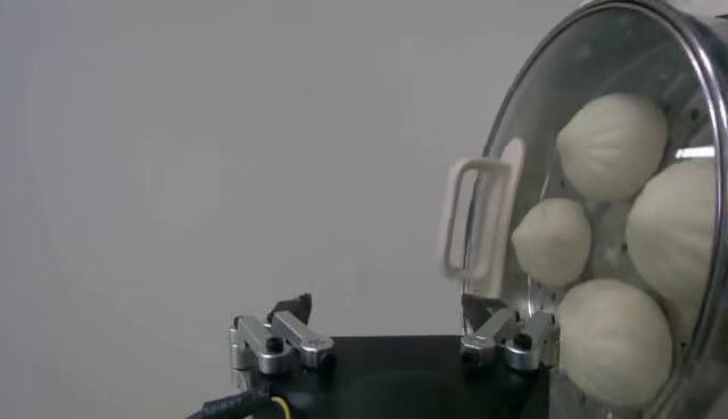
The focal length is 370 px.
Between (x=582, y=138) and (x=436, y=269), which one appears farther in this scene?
(x=436, y=269)

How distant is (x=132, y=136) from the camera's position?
55.9cm

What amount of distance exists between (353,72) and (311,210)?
0.712 feet

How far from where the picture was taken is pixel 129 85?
55.5 centimetres

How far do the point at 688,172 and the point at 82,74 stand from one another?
71.7 cm

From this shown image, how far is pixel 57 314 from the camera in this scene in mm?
570

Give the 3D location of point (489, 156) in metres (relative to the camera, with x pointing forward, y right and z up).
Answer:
(0.378, 0.124, 0.057)

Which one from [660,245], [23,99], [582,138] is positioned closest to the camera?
[660,245]

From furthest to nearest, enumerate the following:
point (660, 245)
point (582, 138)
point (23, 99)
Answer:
point (23, 99) → point (582, 138) → point (660, 245)

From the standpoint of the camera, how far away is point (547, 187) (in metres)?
0.352

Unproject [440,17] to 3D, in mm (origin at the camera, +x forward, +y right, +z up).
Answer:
(549, 108, 288)

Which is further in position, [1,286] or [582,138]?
[1,286]

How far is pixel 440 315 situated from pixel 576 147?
1.232 feet

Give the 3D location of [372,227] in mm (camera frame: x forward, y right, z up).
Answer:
(572, 8, -21)

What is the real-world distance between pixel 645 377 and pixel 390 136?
43.3 cm

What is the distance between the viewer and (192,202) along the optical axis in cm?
56.6

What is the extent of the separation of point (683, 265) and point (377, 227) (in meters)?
0.416

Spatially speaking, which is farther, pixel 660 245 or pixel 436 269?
pixel 436 269

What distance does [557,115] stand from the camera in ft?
1.028

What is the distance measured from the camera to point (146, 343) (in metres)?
0.576

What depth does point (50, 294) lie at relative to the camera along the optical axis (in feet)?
1.863

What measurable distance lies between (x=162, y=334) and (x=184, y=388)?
93 mm

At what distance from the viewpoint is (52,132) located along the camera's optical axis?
1.820 feet
